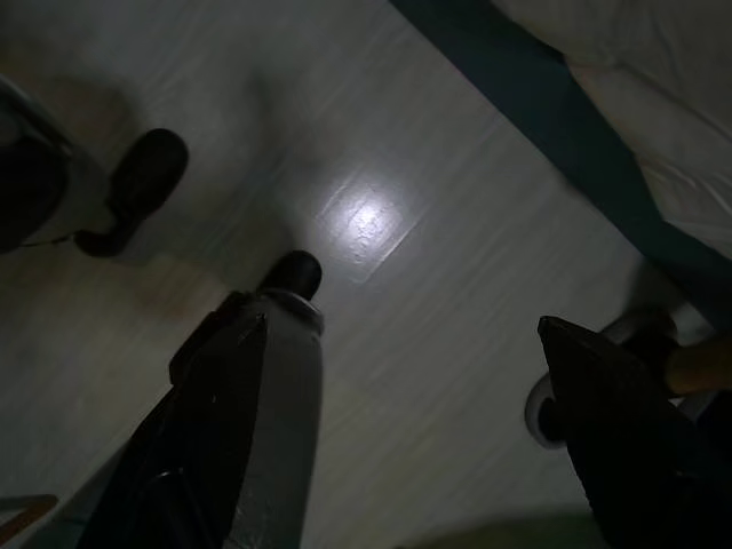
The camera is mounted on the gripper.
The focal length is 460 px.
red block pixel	Not visible.
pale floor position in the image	<378, 344>
